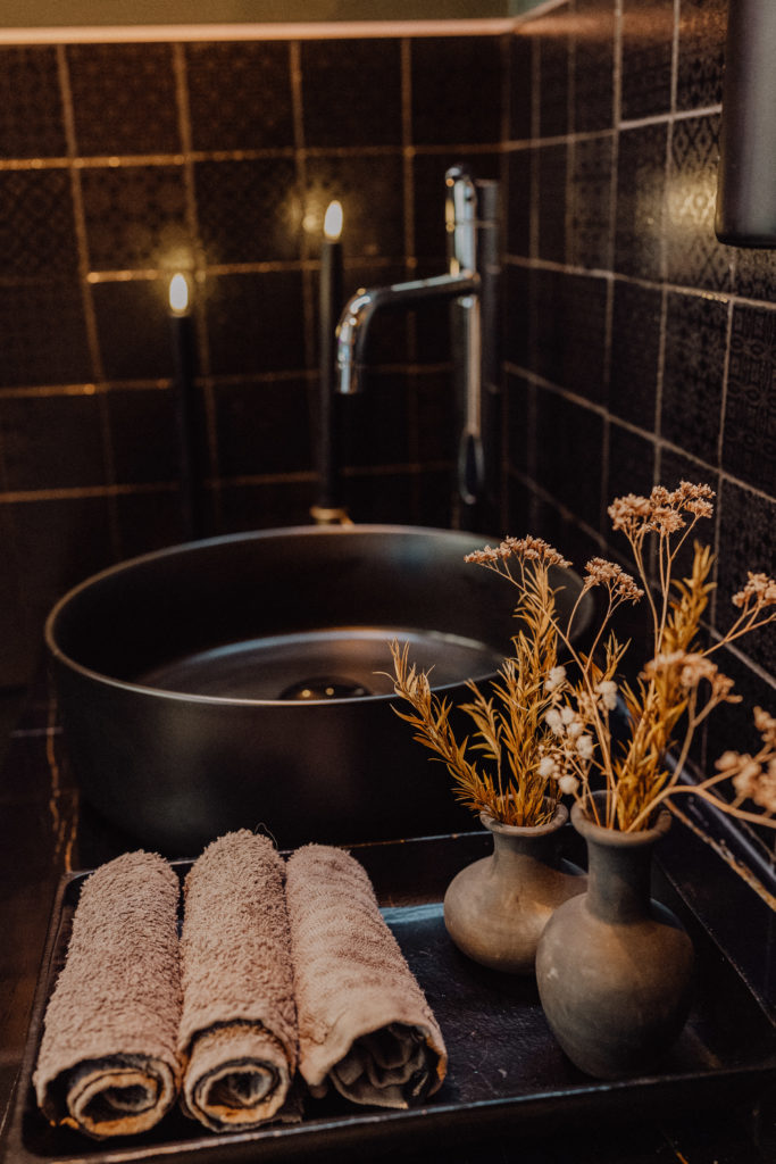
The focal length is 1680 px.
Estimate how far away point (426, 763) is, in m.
0.938
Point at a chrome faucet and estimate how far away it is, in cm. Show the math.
Position in the image: (467, 316)
Edge pixels: (457, 166), (465, 504)
Apparent size = √((465 - 457)² + (504 - 166)²) = 338 px
Physical size ≈ 25.2 cm
Distance = focal length × physical size / apparent size = 1680 × 25.2 / 338 = 125.3 cm
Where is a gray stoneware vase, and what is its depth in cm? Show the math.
Position in the image: (616, 958)
Edge pixels: (601, 795), (614, 1077)
Apparent size = √((614 - 601)² + (1077 - 795)²) = 282 px
Physical size ≈ 13.1 cm
Distance = focal length × physical size / apparent size = 1680 × 13.1 / 282 = 78.0 cm
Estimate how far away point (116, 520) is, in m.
1.571
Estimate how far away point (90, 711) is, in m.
0.966
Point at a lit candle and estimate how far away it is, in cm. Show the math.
Position in the image: (327, 365)
Edge pixels: (325, 521), (334, 201)
Apparent size = √((334 - 325)² + (521 - 201)²) = 320 px
Physical size ≈ 25.4 cm
Distance = focal length × physical size / apparent size = 1680 × 25.4 / 320 = 133.3 cm
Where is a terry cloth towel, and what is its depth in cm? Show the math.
Position in the image: (236, 986)
Edge pixels: (236, 832), (239, 1128)
Apparent size = √((239 - 236)² + (1128 - 832)²) = 296 px
Physical size ≈ 13.9 cm
Distance = focal length × physical size / apparent size = 1680 × 13.9 / 296 = 78.9 cm
